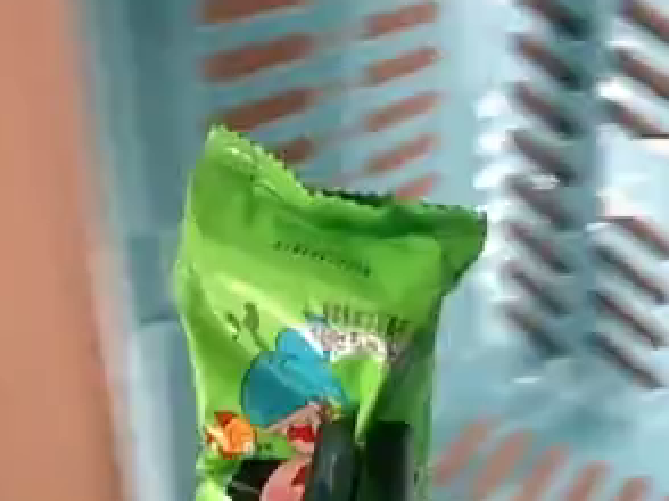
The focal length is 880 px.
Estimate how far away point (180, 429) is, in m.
0.304
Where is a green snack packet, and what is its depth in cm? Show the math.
Position in the image: (310, 288)
Endpoints: (187, 343), (431, 408)
Apparent size = √((431 − 187)² + (408 − 343)²) = 253 px
True size ≈ 4.6 cm
Depth = focal length × true size / apparent size = 880 × 4.6 / 253 = 16.0 cm
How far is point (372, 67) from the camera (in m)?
0.339
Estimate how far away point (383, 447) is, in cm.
13.7
